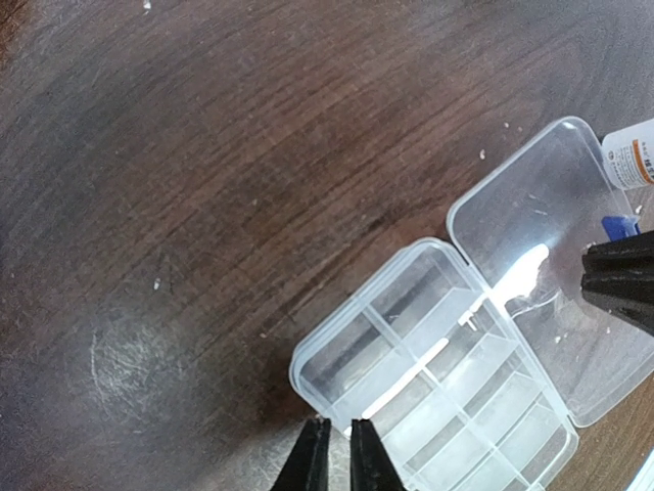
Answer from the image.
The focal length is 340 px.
Question: In the camera image, the lid located at 525,224 is absent from which side of the small white bottle located at 627,147: right or left?
Answer: Right

Question: If the small white bottle located at 627,147 got shoved away from the lid located at 525,224, would it move to the right from the camera's view?
Answer: Yes

